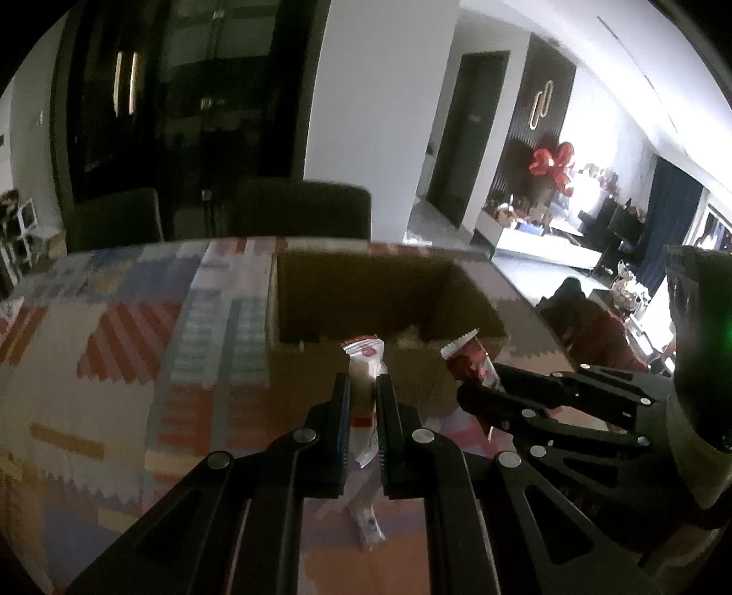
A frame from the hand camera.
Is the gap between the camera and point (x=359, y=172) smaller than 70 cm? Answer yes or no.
No.
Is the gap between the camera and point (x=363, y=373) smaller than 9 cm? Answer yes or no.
No.
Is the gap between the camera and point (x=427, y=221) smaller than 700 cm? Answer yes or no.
Yes.
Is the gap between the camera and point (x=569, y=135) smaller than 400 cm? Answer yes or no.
Yes.
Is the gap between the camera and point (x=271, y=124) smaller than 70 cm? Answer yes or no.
No.
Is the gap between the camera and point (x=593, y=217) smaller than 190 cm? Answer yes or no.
No.
